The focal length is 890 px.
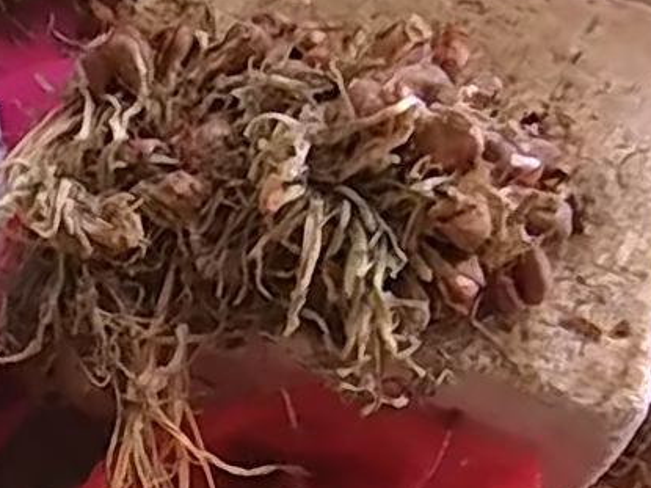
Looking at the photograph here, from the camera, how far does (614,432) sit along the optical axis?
2.059 feet

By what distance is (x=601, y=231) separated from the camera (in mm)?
690

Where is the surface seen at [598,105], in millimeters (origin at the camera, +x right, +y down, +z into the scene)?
(214, -107, 763)

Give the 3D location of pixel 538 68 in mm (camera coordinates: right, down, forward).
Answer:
(171, -141, 782)

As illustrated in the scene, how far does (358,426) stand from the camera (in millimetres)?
636

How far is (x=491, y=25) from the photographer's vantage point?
0.805m

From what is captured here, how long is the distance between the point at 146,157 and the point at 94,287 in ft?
0.315

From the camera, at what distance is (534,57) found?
0.789m

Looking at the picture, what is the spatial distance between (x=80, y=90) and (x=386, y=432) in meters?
0.327

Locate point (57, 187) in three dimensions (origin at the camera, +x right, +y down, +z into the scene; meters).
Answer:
(-0.173, -0.036, 0.565)

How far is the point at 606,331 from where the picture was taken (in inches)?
25.35

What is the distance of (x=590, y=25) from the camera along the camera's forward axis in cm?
81.3

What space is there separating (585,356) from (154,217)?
12.16 inches

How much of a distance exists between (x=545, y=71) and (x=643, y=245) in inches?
7.00

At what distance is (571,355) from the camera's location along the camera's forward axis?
629 mm

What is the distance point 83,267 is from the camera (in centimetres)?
58.7
